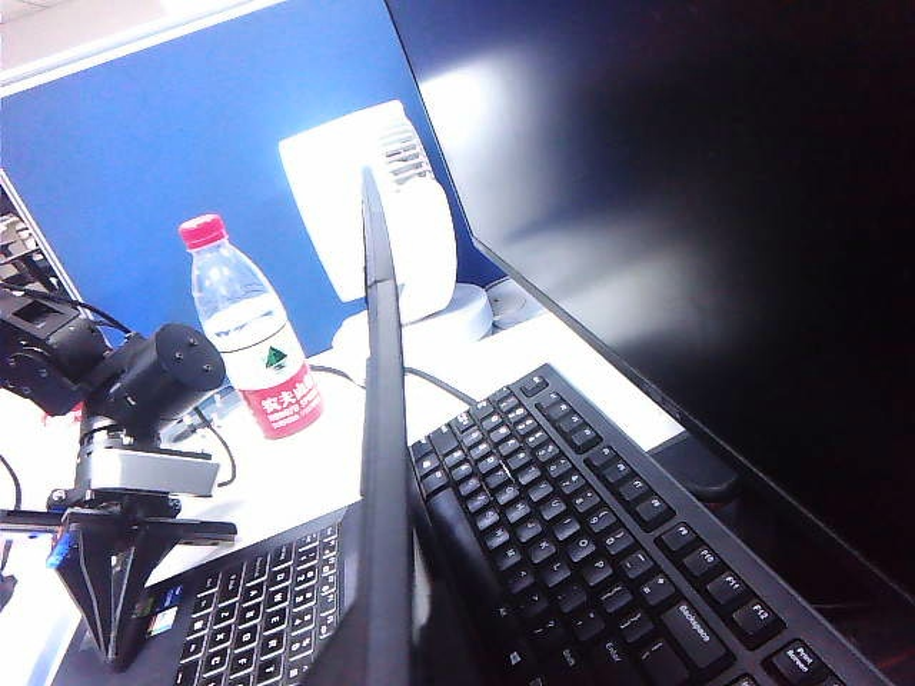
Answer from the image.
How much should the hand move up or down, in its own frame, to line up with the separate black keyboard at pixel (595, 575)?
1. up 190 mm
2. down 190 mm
2
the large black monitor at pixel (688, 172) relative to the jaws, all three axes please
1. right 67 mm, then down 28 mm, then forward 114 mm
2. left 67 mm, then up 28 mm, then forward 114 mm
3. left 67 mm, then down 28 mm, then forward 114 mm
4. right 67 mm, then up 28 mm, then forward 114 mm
4
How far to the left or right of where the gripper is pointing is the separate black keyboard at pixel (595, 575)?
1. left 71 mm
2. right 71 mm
2
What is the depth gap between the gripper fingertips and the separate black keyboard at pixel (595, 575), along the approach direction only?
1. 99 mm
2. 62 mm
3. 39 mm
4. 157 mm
4
